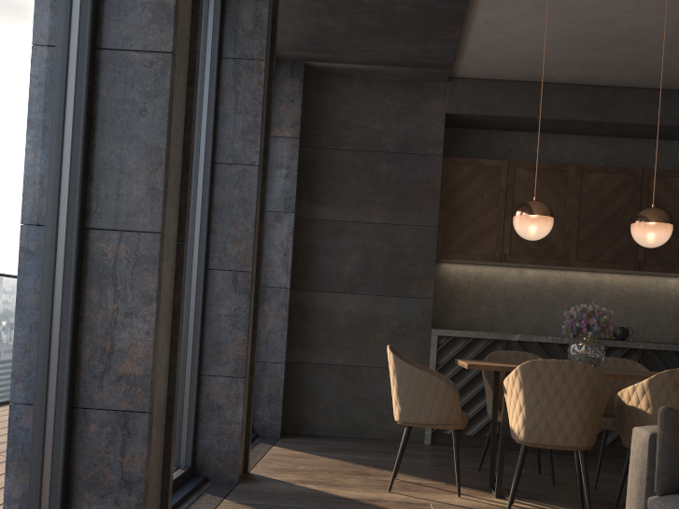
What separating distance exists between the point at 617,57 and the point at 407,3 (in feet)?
6.04

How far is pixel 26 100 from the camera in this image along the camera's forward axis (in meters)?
2.43

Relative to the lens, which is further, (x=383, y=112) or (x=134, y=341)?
(x=383, y=112)

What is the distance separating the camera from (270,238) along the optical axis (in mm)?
6628

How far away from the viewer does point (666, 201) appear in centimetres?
696

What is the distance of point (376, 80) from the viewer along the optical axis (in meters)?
7.04

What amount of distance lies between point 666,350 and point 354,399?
2587 mm

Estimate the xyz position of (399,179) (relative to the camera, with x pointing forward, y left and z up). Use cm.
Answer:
(695, -50, 62)

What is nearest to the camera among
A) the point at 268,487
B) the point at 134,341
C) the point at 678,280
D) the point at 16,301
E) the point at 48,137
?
the point at 16,301

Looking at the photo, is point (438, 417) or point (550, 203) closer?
point (438, 417)

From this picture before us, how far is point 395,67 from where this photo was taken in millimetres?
6720

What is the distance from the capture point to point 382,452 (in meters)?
6.08

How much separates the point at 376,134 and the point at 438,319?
5.59 feet

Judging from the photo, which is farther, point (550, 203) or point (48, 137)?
point (550, 203)

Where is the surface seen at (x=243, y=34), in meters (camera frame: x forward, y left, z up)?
(4.81, 0.54, 1.24)

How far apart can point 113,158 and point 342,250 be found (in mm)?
4193

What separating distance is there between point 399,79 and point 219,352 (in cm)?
332

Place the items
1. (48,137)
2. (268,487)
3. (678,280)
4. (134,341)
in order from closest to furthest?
(48,137) → (134,341) → (268,487) → (678,280)

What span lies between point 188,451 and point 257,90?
6.79 ft

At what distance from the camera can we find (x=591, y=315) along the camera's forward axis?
189 inches

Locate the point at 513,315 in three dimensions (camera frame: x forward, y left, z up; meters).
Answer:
(7.28, -1.55, -0.54)

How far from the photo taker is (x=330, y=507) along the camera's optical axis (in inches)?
162

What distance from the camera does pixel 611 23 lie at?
18.4 feet
